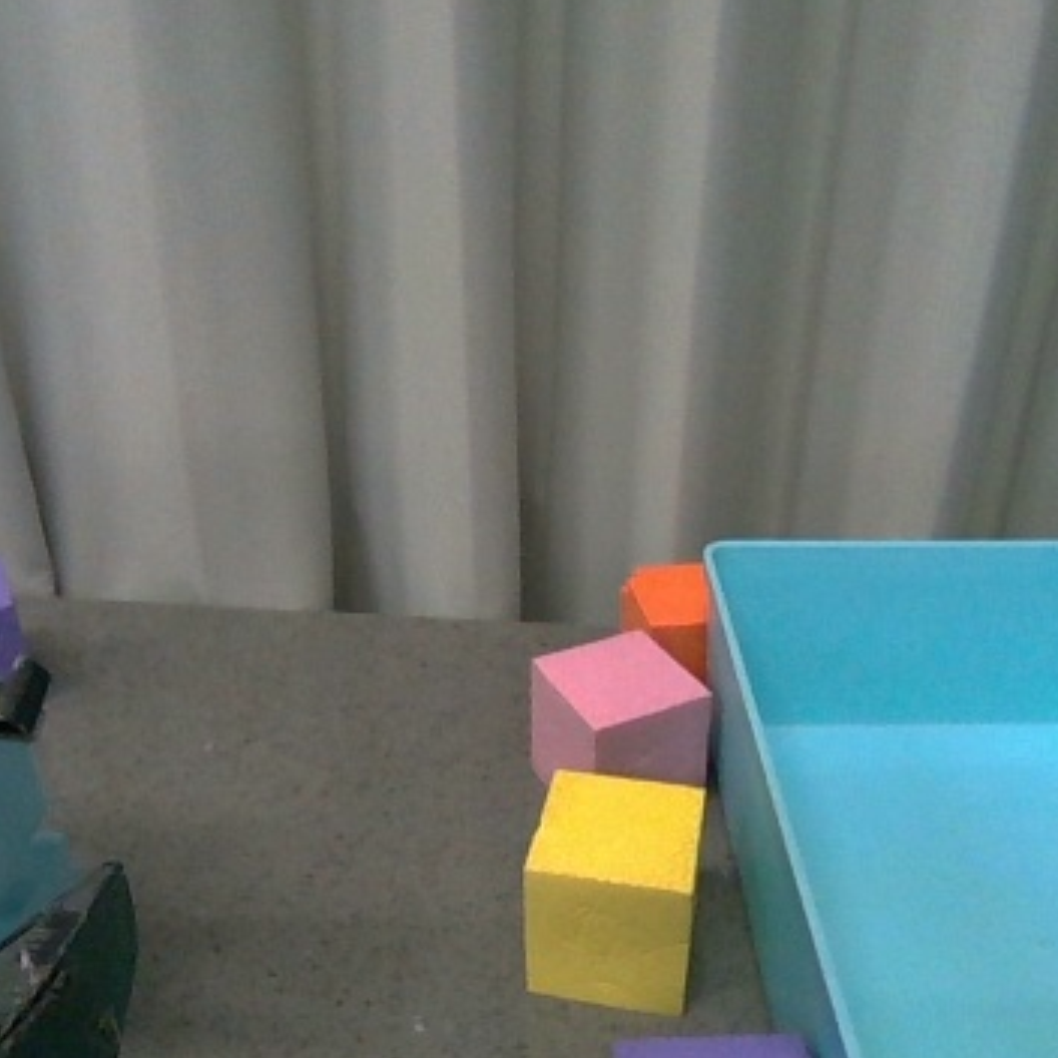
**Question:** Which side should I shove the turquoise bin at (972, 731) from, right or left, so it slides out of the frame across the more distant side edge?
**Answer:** Right

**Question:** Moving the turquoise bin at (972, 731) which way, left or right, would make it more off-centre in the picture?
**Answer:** Right

